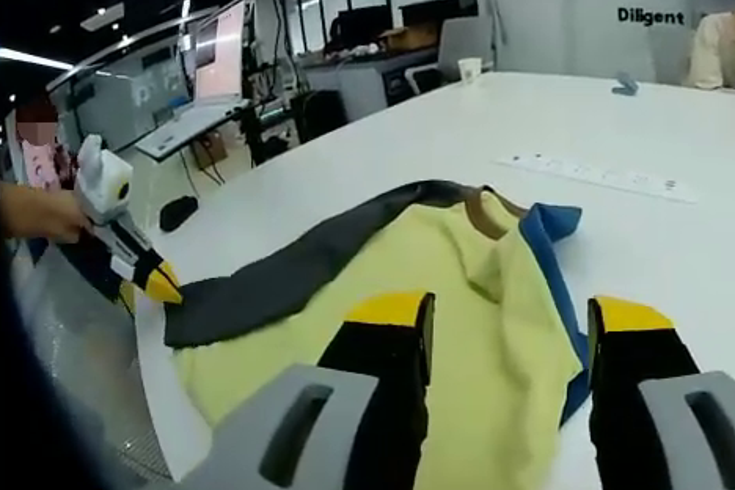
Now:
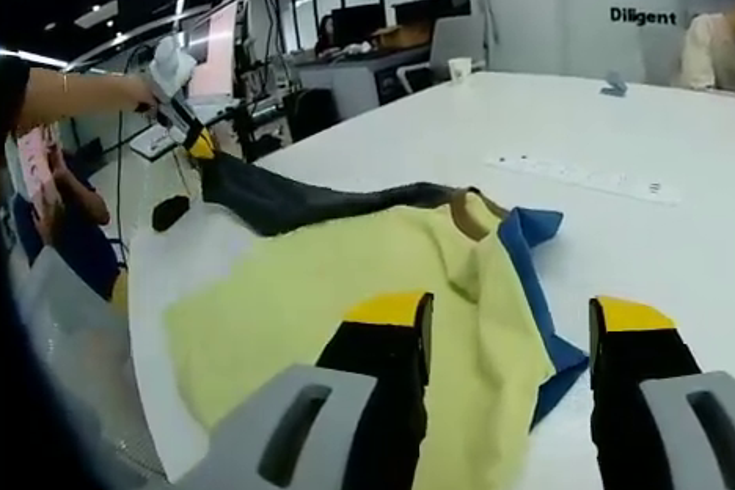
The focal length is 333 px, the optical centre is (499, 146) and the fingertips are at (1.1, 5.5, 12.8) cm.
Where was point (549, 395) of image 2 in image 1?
[576, 392]
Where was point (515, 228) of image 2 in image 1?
[537, 224]
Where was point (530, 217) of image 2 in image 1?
[549, 213]
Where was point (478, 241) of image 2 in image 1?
[496, 239]
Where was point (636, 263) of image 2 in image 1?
[655, 259]
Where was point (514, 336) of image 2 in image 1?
[540, 334]
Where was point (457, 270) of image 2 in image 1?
[476, 269]
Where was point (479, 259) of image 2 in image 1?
[501, 257]
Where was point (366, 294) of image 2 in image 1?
[369, 294]
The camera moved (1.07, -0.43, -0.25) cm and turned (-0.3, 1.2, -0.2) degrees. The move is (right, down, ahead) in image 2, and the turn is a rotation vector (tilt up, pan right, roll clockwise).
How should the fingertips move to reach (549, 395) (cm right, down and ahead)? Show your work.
Match in image 1: (576, 392)
Lens distortion: too large to triangulate
Estimated depth ≈ 17.5 cm
Right of the camera ≈ 3.3 cm
Down from the camera ≈ 16.6 cm
Offset = (right, down, depth) − fingertips = (3.3, 16.6, 17.5) − (1.1, 5.5, 12.8) = (2.2, 11.1, 4.7) cm
If I closed now, would that point be between the fingertips? no
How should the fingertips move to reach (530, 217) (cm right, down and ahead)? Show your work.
Match in image 1: (549, 213)
Lens distortion: too large to triangulate
Estimated depth ≈ 30.8 cm
Right of the camera = (x − centre x) × depth ÷ focal length = (530 − 499) × 30.8 ÷ 333 = 2.9 cm
Down from the camera = (y − centre y) × depth ÷ focal length = (217 − 146) × 30.8 ÷ 333 = 6.6 cm
Offset = (right, down, depth) − fingertips = (2.9, 6.6, 30.8) − (1.1, 5.5, 12.8) = (1.8, 1.1, 18.0) cm
If I closed now, would that point be between the fingertips? no
